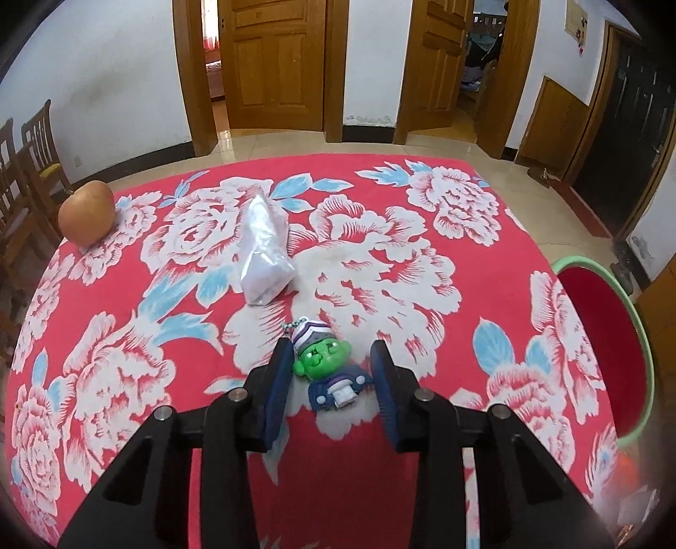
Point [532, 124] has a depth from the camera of 1361 mm.
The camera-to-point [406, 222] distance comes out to 206 mm.
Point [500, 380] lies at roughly 125 mm from the camera.
